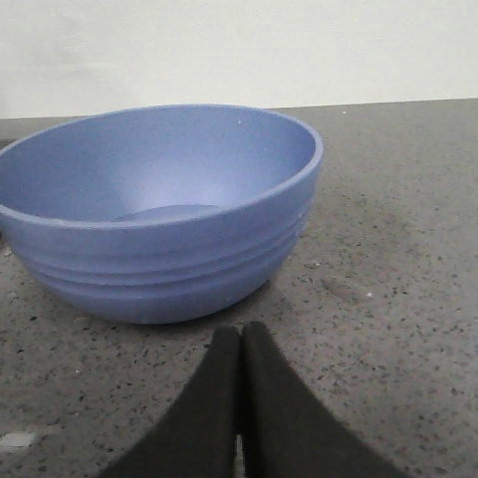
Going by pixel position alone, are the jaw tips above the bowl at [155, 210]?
no
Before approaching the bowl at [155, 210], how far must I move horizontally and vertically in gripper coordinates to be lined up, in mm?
left 51 mm, then down 22 mm
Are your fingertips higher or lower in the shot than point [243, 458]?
higher
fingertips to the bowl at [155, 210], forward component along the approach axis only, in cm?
18.0 cm
